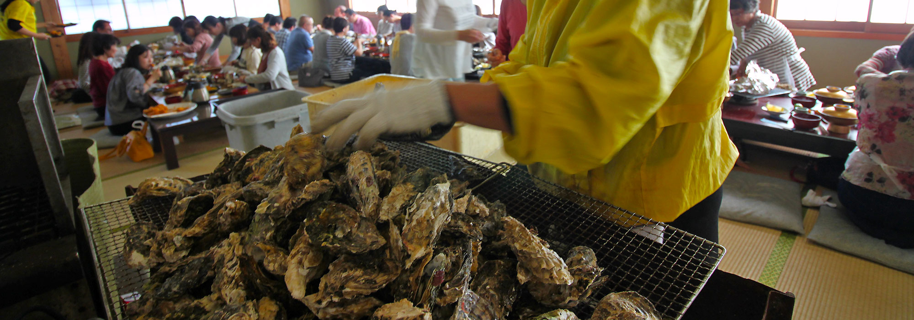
Query: Determine whether the grilled oyster located at <426, 220> is narrower than 0.025 m. Write 1 for yes and 0 for no.
Result: 0
Query: Let me know the depth of the white plastic bin located at <263, 119>.
Result: 2.035 m
Query: Which is farther out, the grilled oyster located at <426, 220> or the white work glove located at <385, 116>?
Result: The white work glove
